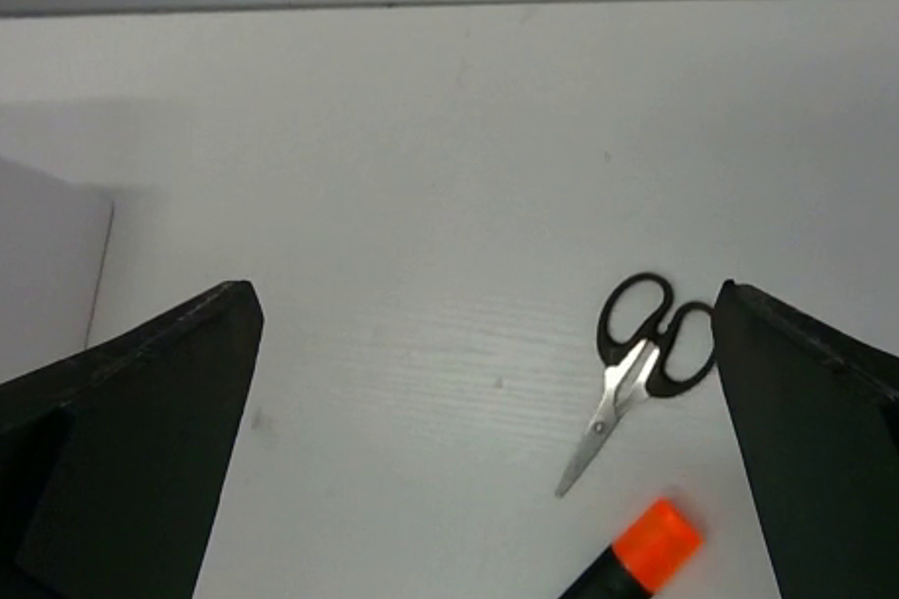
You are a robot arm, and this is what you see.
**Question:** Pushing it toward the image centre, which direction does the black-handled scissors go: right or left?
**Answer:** left

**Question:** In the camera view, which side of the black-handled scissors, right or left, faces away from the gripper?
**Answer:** right

